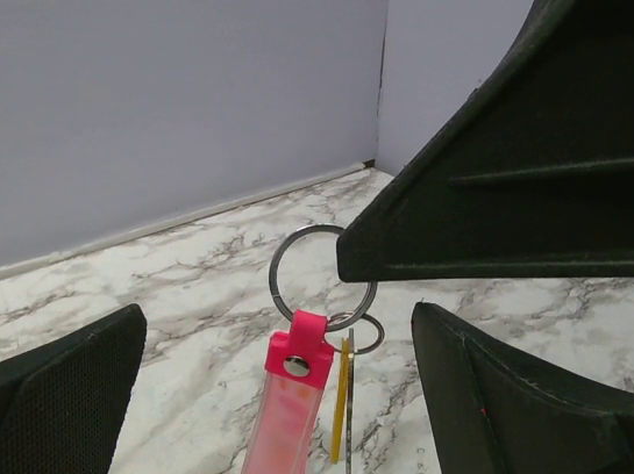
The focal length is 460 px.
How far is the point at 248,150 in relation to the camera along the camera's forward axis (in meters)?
0.695

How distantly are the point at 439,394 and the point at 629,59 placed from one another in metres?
0.090

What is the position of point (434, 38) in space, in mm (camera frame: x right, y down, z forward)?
(178, -301, 710)

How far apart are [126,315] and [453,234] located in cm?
9.3

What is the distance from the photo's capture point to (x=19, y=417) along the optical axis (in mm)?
77

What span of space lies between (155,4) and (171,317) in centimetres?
36.4

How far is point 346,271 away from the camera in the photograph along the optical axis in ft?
0.399

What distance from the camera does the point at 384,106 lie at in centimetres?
82.6

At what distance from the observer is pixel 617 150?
0.103m

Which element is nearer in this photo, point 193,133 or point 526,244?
point 526,244

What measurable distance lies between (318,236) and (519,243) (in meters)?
0.495

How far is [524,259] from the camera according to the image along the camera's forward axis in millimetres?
110

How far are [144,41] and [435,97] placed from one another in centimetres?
43.8

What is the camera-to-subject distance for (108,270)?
523 millimetres

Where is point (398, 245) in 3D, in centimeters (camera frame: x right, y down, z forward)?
(2.1, 0.2, 11.8)

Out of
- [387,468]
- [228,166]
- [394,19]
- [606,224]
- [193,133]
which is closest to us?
[606,224]

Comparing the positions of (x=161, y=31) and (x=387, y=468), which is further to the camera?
(x=161, y=31)

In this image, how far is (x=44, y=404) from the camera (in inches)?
3.34

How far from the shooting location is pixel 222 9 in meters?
0.586

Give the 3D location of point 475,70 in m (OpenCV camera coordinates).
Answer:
(0.227, -0.239, 0.671)

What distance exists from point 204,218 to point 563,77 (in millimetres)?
582

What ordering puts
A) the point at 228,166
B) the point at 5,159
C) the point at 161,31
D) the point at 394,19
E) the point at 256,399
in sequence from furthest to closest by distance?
the point at 394,19 > the point at 228,166 > the point at 161,31 > the point at 5,159 > the point at 256,399
